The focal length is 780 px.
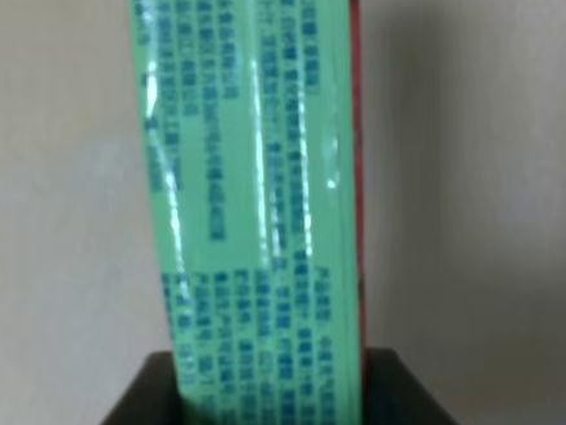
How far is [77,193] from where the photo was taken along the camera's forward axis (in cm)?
21.9

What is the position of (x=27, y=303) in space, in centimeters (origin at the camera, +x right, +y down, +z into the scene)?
(-7.4, 2.7, 22.5)

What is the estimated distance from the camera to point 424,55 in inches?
8.44

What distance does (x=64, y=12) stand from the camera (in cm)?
21.0

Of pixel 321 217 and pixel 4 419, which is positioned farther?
pixel 4 419

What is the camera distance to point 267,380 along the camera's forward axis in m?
0.099

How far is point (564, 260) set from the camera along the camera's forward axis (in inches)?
8.90

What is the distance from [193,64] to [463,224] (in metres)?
0.146

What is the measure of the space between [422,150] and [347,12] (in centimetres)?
13.0

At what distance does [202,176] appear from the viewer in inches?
3.75

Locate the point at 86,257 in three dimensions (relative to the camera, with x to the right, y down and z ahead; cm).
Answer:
(-5.7, 1.3, 22.2)

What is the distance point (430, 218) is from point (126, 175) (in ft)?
0.284

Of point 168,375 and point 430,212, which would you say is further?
point 430,212

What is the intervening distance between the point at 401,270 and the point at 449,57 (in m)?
0.061

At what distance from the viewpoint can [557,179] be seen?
0.727 feet

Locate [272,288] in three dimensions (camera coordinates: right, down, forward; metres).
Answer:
(-0.001, 0.009, 0.097)

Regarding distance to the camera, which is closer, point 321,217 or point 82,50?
point 321,217

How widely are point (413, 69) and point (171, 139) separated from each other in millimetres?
134

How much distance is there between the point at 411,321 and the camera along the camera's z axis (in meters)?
0.229

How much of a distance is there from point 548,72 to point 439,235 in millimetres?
52

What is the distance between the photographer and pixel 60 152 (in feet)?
0.711
